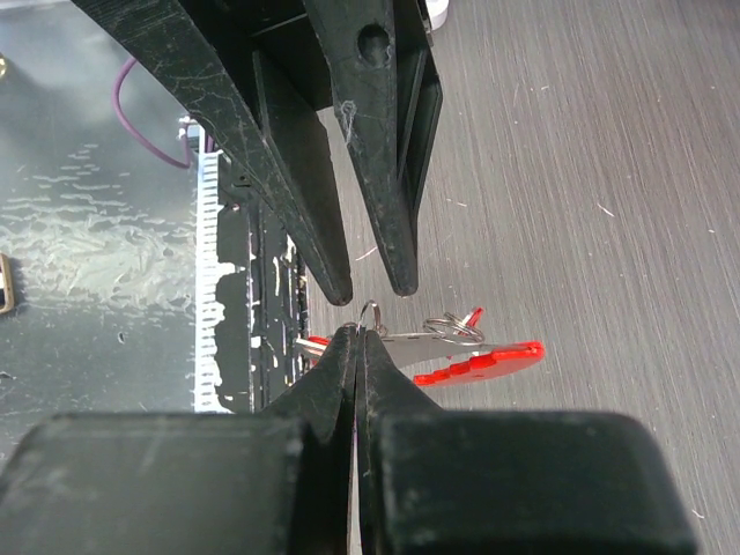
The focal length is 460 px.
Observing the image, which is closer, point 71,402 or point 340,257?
point 340,257

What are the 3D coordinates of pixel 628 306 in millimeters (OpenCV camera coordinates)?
(305, 28, 519)

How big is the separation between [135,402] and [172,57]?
51.0cm

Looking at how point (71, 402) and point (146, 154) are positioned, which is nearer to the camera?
point (71, 402)

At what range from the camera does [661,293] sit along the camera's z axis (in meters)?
0.521

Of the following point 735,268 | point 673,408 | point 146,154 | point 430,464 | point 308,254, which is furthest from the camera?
point 146,154

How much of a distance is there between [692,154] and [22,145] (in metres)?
0.895

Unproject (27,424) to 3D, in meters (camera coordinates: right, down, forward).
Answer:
(-0.397, 0.167, 0.529)

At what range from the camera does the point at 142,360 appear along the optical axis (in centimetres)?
54.2

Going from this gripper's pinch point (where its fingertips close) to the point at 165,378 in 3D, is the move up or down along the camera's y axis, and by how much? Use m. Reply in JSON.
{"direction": "down", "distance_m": 0.096}

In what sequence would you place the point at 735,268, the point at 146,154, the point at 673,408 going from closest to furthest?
the point at 673,408 → the point at 735,268 → the point at 146,154

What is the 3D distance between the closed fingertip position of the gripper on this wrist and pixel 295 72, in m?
0.090

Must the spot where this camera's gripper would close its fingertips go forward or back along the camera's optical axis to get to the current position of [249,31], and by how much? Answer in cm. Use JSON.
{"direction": "back", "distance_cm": 2.0}

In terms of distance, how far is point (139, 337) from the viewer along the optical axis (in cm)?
54.9

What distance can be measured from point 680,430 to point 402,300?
1.081 feet

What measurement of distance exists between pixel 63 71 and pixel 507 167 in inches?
25.70

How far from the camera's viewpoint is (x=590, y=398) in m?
0.497

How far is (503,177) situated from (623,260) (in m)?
0.173

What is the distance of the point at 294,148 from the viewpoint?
142 millimetres

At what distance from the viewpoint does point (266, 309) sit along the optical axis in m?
0.550

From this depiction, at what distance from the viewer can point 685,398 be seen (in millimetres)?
490

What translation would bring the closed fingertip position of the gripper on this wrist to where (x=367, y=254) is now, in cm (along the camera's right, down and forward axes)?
(0.6, -5.2, 40.8)

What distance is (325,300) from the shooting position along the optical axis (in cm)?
54.7

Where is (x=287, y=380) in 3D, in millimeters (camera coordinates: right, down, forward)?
(-88, 114, 525)

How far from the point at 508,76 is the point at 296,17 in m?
0.564

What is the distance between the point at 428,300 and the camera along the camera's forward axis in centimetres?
53.8

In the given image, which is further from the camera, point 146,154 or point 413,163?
point 146,154
